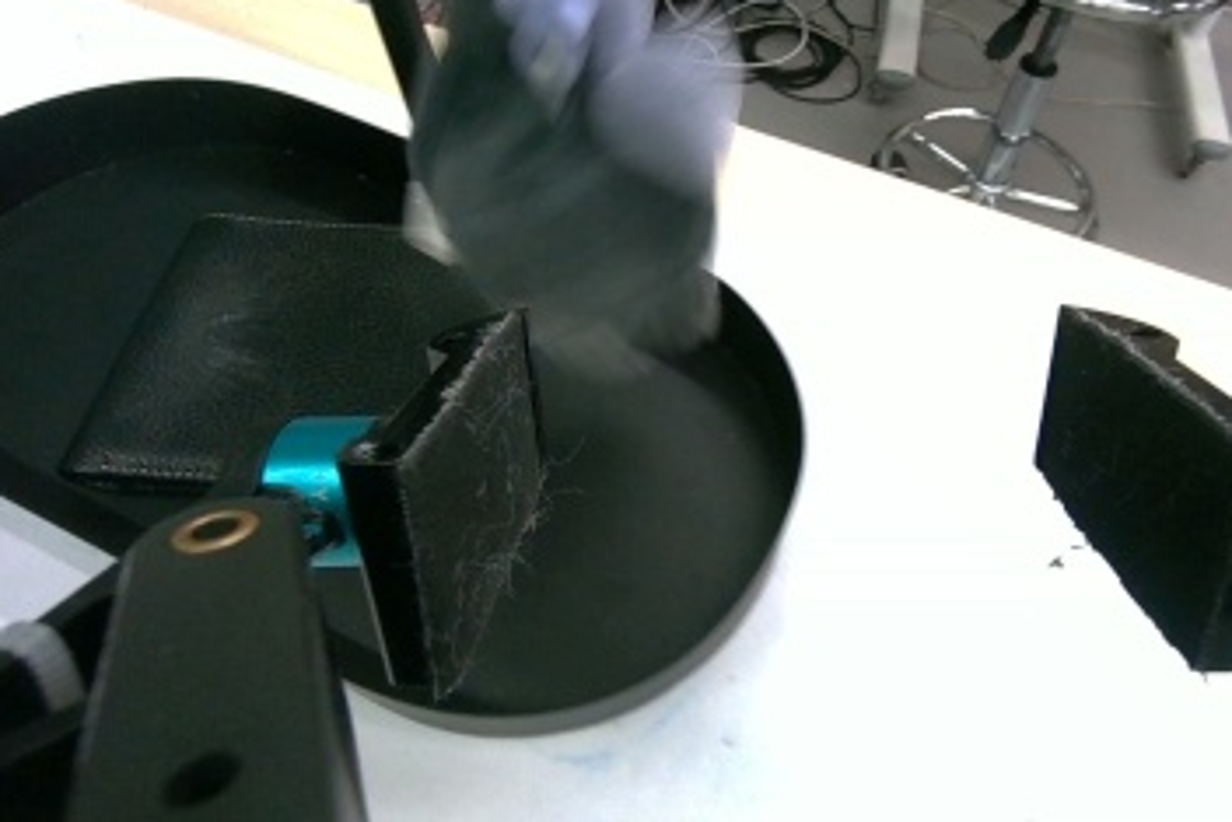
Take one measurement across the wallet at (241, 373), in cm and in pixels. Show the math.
Real span ≈ 10.7 cm
Edge pixels: (129, 492), (382, 225)
Span in pixels = √((382 − 129)² + (492 − 225)²) = 368 px
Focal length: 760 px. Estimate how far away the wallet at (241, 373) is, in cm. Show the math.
Depth = focal length × real span ÷ span in pixels = 760 × 10.7 ÷ 368 = 22.1 cm
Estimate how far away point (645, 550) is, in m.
0.221
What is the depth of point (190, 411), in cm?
21.5
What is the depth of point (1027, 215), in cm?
118.2
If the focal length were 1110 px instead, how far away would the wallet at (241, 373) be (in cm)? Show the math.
Depth = focal length × real span ÷ span in pixels = 1110 × 10.7 ÷ 368 = 32.3 cm
